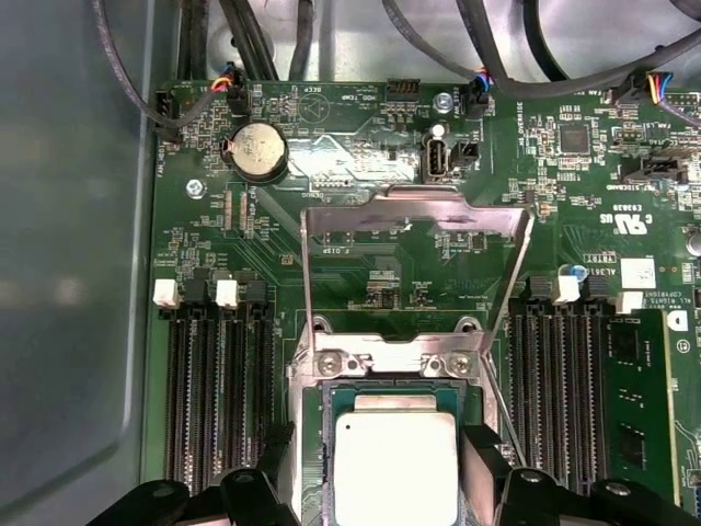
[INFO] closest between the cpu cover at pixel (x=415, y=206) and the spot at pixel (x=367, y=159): the cpu cover at pixel (x=415, y=206)
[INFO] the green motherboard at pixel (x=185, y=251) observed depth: 16.2 centimeters
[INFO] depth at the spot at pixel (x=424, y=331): 16.0 centimeters
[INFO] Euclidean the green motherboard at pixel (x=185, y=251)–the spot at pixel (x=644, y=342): 16.0 centimeters
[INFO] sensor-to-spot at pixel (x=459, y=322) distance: 16.0 centimeters
